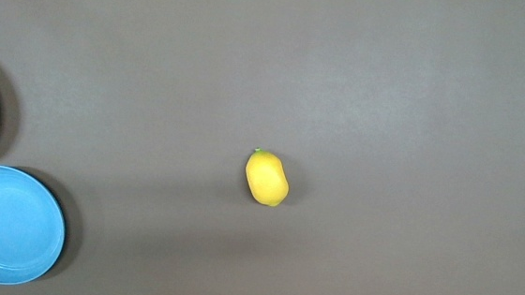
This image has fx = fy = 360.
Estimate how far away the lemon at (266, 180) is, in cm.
55.2
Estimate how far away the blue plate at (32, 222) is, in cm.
60.4
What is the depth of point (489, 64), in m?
0.568
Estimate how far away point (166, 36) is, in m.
0.557
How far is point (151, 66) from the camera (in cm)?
56.4
